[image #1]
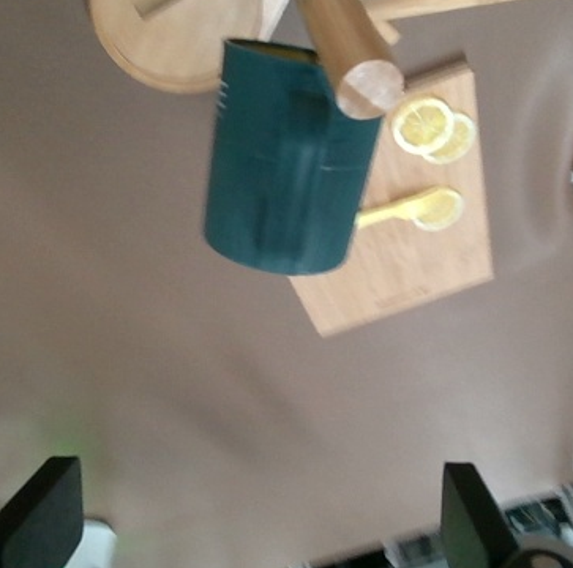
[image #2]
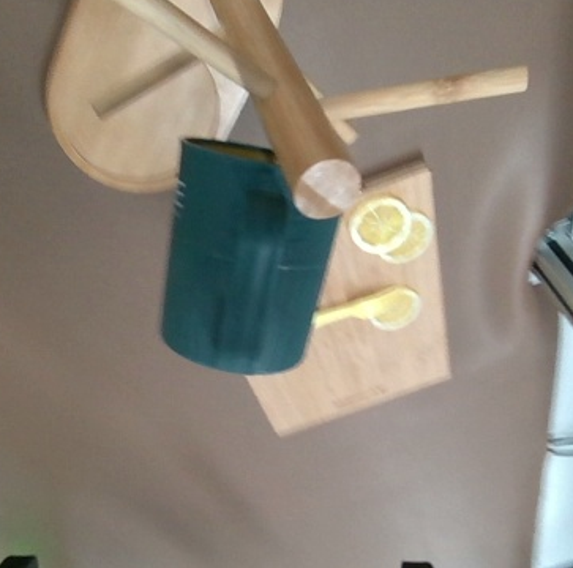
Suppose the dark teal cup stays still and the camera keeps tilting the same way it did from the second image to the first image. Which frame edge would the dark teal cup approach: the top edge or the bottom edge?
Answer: the top edge
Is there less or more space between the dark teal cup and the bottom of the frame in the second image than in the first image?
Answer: less
